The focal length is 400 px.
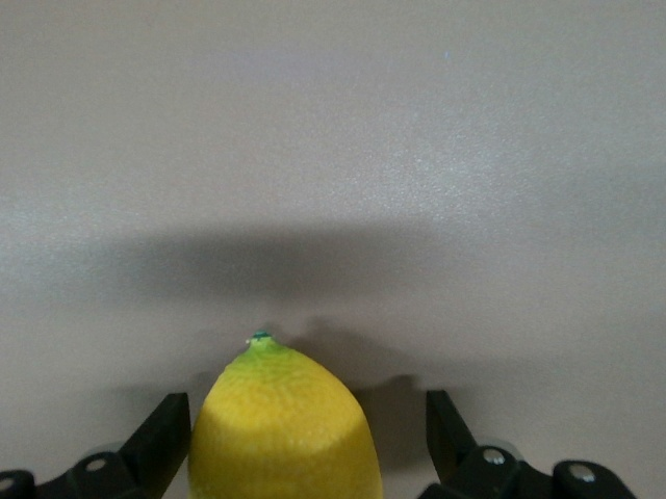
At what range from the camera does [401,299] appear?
0.509 feet

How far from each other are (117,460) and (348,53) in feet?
0.49

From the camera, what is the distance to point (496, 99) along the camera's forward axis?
0.15 meters

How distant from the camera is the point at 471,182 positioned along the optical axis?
0.15 metres

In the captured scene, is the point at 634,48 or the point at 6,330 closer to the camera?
the point at 634,48

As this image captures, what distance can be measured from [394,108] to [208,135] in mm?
72

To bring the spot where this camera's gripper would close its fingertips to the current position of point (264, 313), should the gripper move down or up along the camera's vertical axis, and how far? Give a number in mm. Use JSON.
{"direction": "up", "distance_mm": 35}

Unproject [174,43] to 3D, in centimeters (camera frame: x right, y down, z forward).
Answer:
(-6.1, -7.9, 15.2)

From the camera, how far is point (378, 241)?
154 mm

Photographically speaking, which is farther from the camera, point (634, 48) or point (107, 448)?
point (107, 448)

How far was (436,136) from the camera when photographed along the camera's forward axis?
0.15 metres

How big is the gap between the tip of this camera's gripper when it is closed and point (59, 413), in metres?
0.10

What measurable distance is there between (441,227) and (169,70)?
0.12 metres

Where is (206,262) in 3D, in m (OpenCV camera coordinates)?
(-0.051, 0.004, 0.158)

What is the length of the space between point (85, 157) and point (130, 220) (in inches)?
1.20

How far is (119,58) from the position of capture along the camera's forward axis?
15.4cm

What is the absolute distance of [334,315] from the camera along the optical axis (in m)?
0.16

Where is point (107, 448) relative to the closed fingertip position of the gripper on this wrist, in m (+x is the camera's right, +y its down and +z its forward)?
(-0.083, 0.022, 0.000)

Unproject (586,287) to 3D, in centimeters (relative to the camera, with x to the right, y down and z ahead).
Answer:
(9.5, 1.4, 15.1)

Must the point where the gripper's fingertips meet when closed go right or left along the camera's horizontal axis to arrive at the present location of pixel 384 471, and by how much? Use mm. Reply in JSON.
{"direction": "right", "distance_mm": 31}

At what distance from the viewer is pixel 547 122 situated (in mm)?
147

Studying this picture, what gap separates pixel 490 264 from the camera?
153 mm

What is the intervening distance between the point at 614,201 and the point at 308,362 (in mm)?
127
